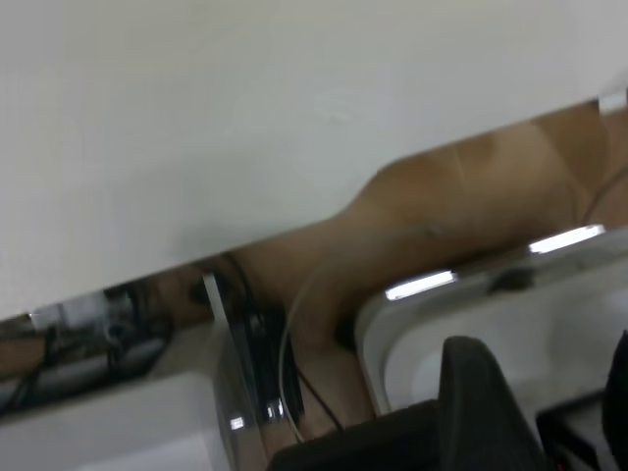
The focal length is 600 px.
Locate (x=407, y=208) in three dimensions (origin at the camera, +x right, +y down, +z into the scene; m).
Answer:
(0.139, -0.055, 0.958)

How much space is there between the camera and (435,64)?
419 millimetres

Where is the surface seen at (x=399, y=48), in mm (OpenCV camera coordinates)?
(54, -134, 415)

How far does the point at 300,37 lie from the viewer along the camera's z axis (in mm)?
407

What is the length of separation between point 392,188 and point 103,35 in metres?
0.617

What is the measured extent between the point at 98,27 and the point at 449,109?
0.240 metres

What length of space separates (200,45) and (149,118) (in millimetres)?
59

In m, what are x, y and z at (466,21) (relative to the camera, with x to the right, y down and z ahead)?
(0.101, -0.153, 0.419)

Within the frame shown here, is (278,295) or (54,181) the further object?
(278,295)

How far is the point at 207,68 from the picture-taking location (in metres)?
0.401

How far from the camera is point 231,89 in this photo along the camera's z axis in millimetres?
404

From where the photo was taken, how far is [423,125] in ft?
1.382

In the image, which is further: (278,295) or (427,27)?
(278,295)

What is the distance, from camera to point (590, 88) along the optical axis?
1.421 ft

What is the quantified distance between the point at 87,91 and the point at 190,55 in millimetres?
70

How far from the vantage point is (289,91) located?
40.8cm

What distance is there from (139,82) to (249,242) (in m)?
0.127

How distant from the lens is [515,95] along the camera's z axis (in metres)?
0.427

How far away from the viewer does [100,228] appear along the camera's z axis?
1.307 ft

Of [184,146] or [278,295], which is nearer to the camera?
[184,146]

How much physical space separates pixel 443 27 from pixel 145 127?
0.699 ft
